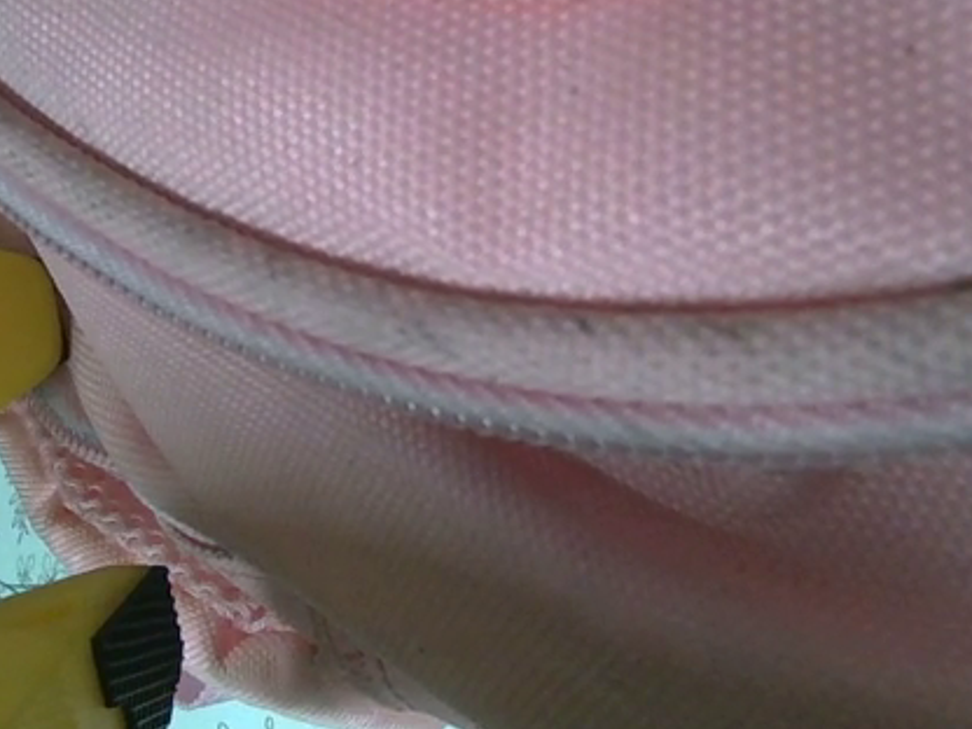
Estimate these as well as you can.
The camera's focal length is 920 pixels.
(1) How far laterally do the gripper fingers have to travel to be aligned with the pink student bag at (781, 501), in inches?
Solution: right by 0.9 in
